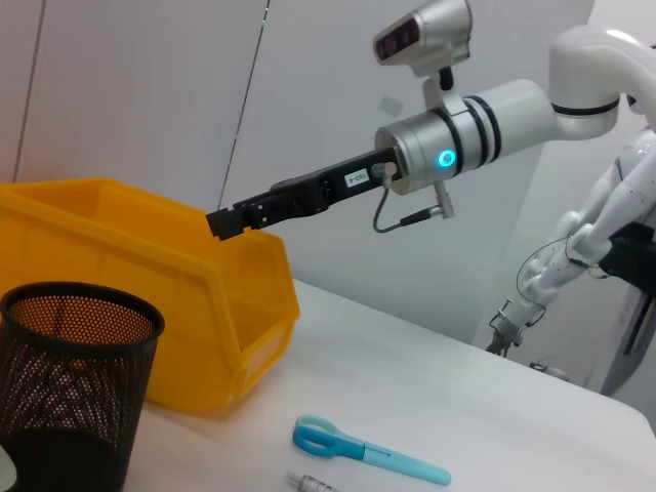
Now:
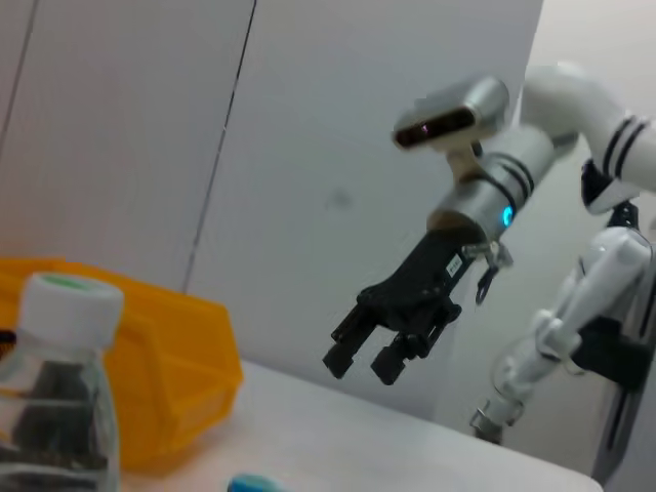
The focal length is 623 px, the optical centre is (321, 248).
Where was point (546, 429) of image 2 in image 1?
[562, 329]
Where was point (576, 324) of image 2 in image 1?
[608, 230]
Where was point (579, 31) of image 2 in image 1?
out of view
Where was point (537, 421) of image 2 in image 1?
[554, 321]
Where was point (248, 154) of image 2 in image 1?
[291, 54]
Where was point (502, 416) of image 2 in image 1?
[523, 318]
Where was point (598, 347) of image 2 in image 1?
[628, 255]
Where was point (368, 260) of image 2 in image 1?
hidden
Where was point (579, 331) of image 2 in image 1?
[611, 237]
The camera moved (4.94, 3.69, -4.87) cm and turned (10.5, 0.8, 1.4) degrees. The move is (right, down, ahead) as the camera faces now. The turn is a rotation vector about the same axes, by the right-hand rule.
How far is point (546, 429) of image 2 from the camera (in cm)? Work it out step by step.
Match in image 1: (562, 329)
Lens distortion: small
Corrected for the turn = (562, 329) rotated by (-10.5, -0.8, -1.4) degrees = (565, 442)
Disparity in x = 565 - 546 = 19 px
Pixels from centre = 565 - 321 = 244 px
Depth = (focal length * move right - pixels from centre * move ahead) / disparity = (623 * 4.94 - 244 * (-4.87)) / 19 = (3077.62 - (-1188.28)) / 19 = 4265.9 / 19 = 224.5 cm
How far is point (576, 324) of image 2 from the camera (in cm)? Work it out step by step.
Match in image 1: (608, 230)
Lens distortion: small
Corrected for the turn = (608, 230) rotated by (-10.5, -0.8, -1.4) degrees = (601, 338)
Disparity in x = 601 - 576 = 25 px
Pixels from centre = 601 - 321 = 280 px
Depth = (focal length * move right - pixels from centre * move ahead) / disparity = (623 * 4.94 - 280 * (-4.87)) / 25 = (3077.62 - (-1363.6)) / 25 = 4441.22 / 25 = 177.6 cm
